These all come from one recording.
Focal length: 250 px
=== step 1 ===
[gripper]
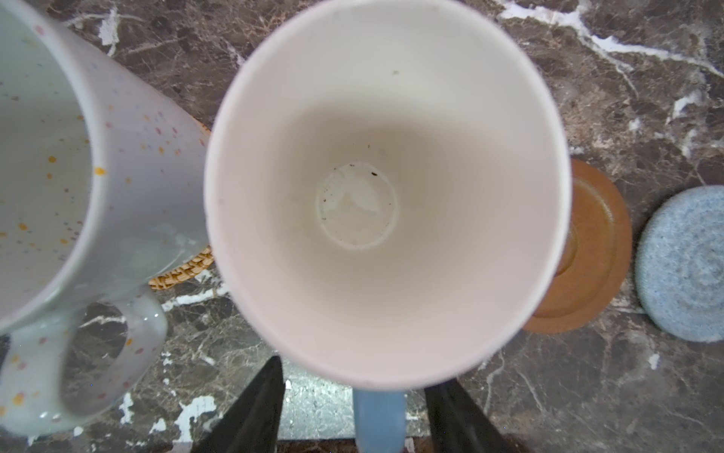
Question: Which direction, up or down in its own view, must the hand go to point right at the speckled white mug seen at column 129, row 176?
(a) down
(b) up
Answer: (b) up

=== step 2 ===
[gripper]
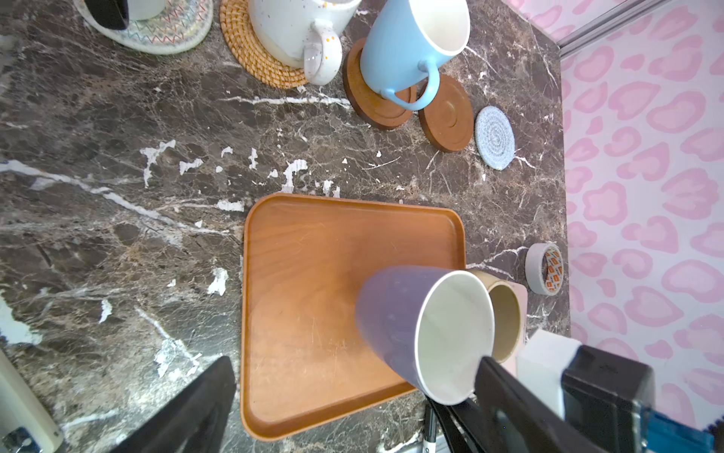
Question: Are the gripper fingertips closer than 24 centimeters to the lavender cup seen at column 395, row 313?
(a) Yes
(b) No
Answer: (a) Yes

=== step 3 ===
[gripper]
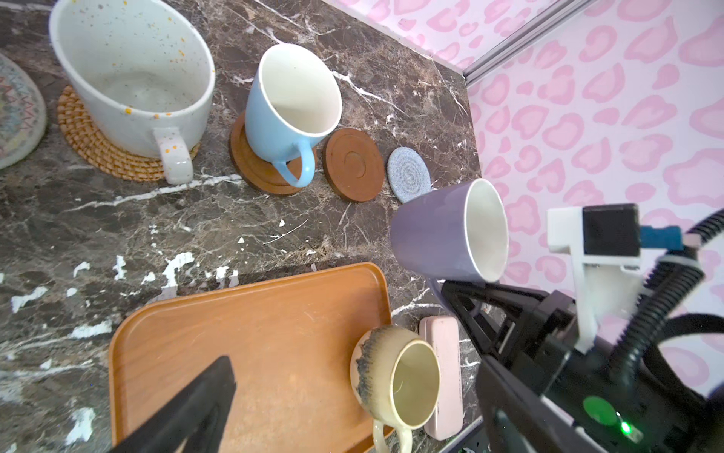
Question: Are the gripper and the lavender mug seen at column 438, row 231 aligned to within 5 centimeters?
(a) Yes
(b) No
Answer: (b) No

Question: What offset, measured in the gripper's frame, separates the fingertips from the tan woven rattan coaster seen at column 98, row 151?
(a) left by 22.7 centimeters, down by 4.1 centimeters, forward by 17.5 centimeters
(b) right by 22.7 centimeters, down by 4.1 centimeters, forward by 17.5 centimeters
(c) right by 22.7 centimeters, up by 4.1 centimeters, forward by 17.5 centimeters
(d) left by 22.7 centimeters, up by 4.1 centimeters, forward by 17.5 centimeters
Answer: (d) left by 22.7 centimeters, up by 4.1 centimeters, forward by 17.5 centimeters

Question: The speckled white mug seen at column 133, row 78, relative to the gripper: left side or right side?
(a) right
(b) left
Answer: (b) left

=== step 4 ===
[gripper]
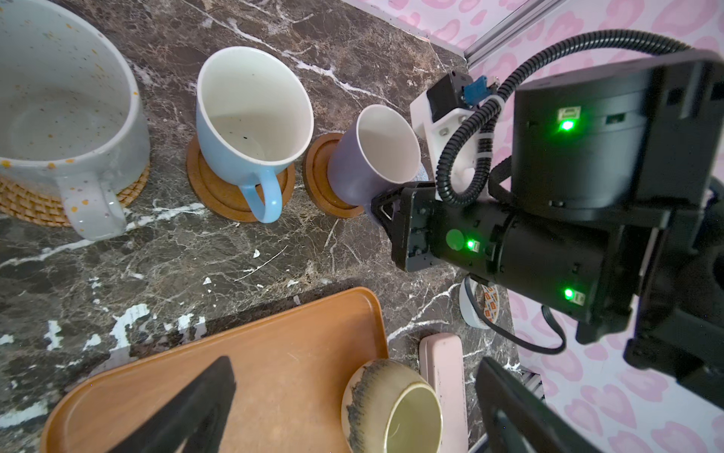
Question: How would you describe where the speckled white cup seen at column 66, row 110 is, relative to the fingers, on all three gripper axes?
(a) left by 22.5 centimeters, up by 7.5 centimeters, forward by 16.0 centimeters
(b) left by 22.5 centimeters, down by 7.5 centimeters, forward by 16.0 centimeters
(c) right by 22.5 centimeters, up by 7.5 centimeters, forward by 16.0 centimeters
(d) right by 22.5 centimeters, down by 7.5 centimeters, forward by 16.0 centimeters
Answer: (a) left by 22.5 centimeters, up by 7.5 centimeters, forward by 16.0 centimeters

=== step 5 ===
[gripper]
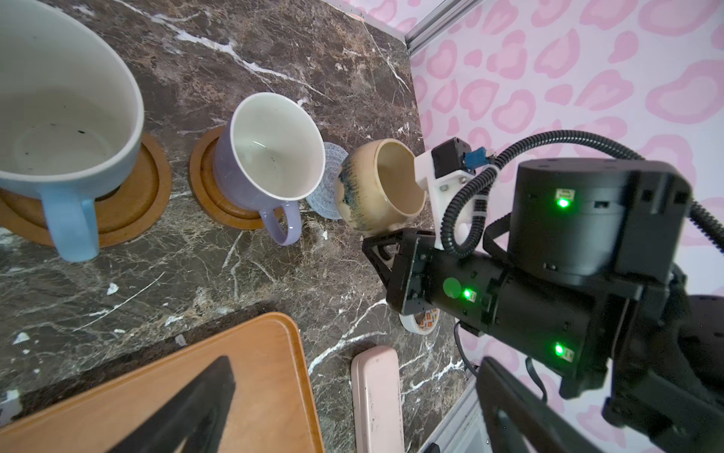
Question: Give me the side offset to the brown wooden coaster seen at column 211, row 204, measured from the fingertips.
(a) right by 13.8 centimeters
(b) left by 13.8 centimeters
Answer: (b) left by 13.8 centimeters

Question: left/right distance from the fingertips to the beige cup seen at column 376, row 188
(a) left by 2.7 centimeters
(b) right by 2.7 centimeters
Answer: (b) right by 2.7 centimeters

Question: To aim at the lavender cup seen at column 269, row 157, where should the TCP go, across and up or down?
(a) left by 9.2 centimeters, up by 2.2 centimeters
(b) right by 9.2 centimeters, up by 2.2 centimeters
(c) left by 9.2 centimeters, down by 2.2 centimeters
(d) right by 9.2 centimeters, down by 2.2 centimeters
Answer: (a) left by 9.2 centimeters, up by 2.2 centimeters

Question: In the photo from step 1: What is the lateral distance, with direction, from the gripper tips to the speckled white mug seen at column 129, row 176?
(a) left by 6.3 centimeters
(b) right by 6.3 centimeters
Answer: (a) left by 6.3 centimeters

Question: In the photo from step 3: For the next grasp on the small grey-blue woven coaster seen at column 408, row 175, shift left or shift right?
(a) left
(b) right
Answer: (b) right

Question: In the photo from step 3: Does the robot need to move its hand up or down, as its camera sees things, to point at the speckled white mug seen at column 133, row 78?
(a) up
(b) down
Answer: (a) up

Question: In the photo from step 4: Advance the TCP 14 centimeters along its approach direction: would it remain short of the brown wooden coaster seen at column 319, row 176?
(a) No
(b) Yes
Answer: (b) Yes

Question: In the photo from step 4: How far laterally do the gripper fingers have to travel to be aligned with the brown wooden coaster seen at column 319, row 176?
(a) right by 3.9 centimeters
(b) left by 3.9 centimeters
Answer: (b) left by 3.9 centimeters

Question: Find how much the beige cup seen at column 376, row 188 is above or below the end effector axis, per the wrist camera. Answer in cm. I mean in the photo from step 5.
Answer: up by 0.5 centimeters

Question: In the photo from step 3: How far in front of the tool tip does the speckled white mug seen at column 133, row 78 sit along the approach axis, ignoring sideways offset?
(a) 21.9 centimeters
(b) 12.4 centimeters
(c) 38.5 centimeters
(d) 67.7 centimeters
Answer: (a) 21.9 centimeters

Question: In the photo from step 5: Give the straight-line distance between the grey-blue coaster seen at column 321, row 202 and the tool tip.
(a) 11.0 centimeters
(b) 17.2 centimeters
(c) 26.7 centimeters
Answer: (c) 26.7 centimeters

